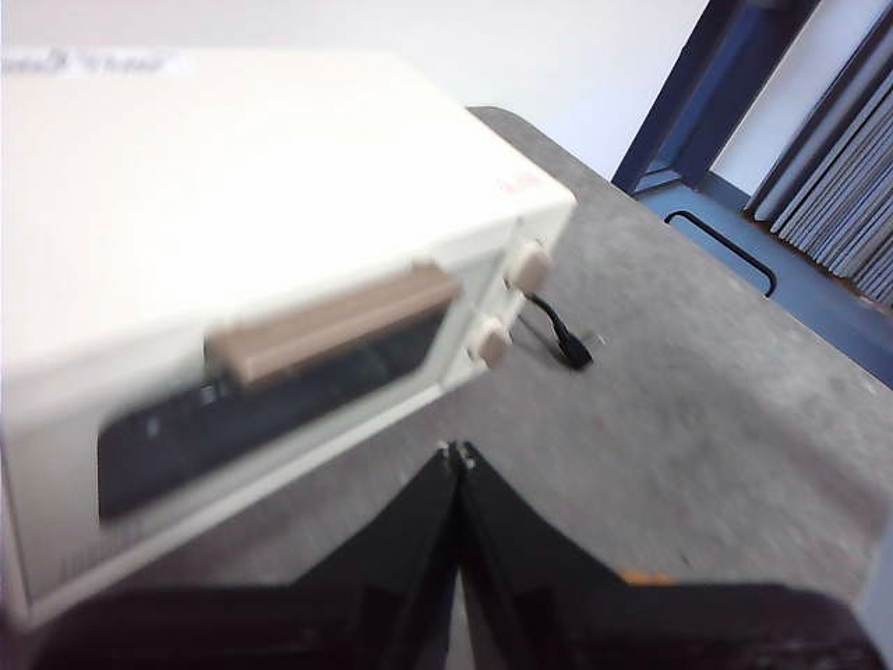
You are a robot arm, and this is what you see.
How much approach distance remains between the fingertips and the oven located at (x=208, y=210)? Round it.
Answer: Approximately 19 cm.
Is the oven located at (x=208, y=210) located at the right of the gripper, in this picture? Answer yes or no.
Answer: No.
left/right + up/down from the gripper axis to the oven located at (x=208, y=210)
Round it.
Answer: Left by 12 cm, then up by 2 cm.
